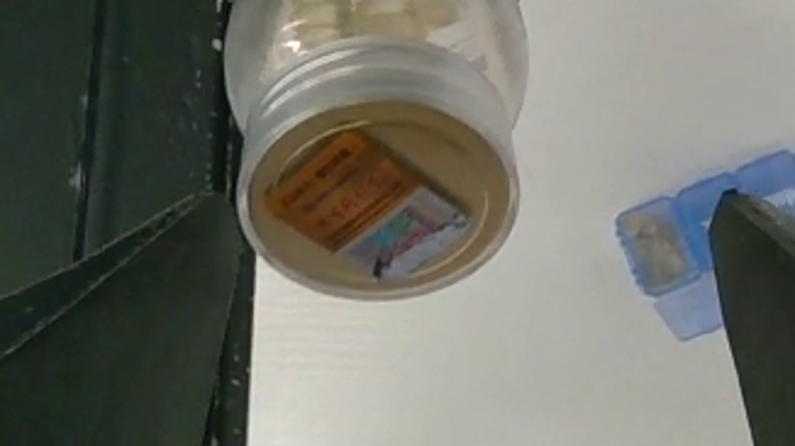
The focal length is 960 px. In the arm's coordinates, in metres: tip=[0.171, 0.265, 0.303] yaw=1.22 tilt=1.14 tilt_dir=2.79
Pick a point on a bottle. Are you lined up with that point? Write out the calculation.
Bottle: at (374, 40)
Where the gripper would land if lowered vertically: (471, 213)
Offset right in the image ≈ -0.014 m
Offset up in the image ≈ 0.021 m
Image right, in the arm's axes = (cos(yaw), sin(yaw)) = (cos(1.22), sin(1.22)) = (0.344, 0.939)
Image up, in the arm's axes = (-sin(yaw), cos(yaw)) = (-0.939, 0.344)
Move = offset right × image right + offset up × image up = -0.014 × (0.344, 0.939) + 0.021 × (-0.939, 0.344) = (-0.025, -0.006) m
New position = tip + move = (0.171, 0.265) + (-0.025, -0.006) = (0.146, 0.259) m
Length of the move = √((-0.025)² + (-0.006)²) = 0.026 m
Lined up (within 0.02 m)? 0.026 ≥ 0.02, so no
